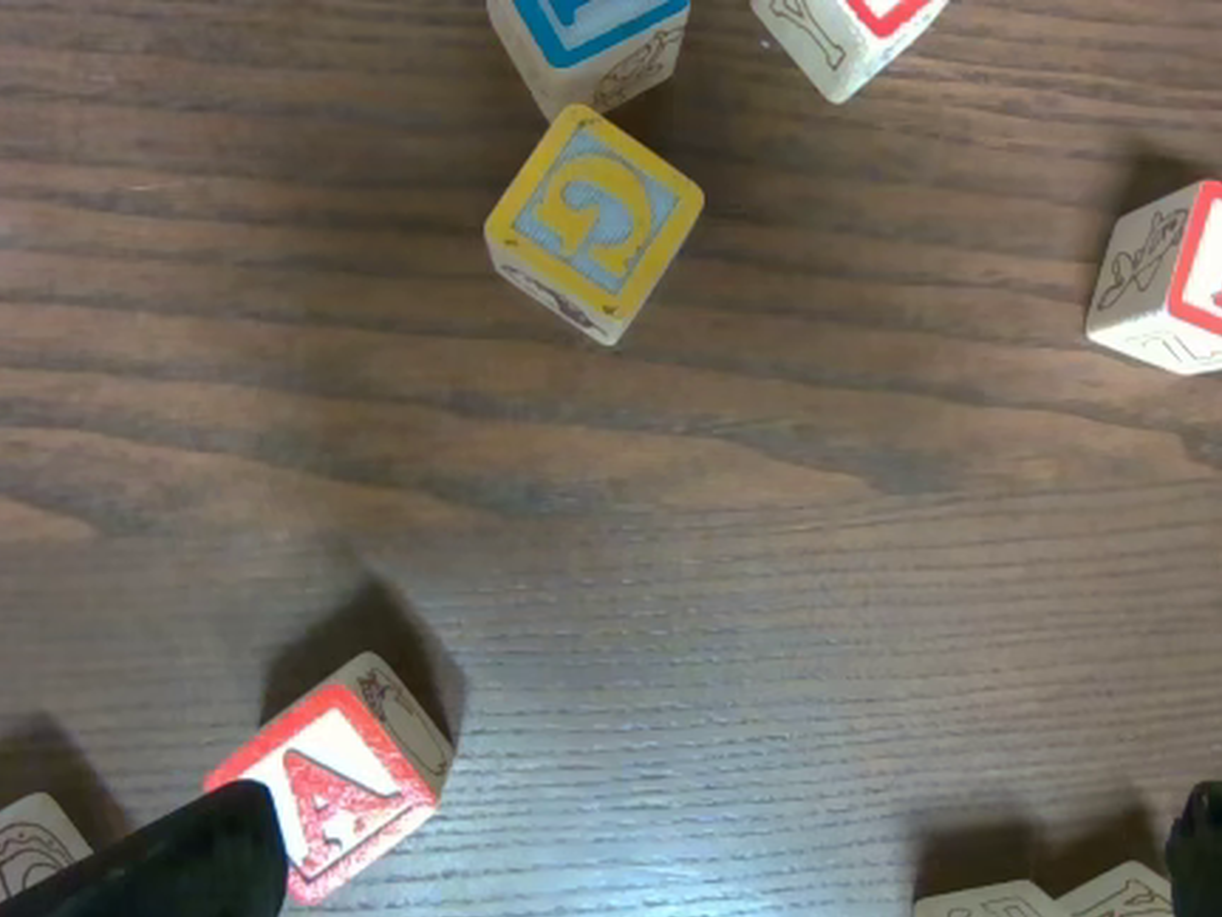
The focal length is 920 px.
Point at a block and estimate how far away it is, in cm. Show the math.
Pixel: (332, 779)
Opposite edges: (286, 712), (391, 848)
Apparent span = √((391 − 286)² + (848 − 712)²) = 172 px
Real span ≈ 3.1 cm
Distance from the camera = focal length × real span / apparent span = 920 × 3.1 / 172 = 16.6 cm
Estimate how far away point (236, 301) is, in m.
0.18
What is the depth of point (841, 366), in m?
0.21
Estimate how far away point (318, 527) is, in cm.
18.8
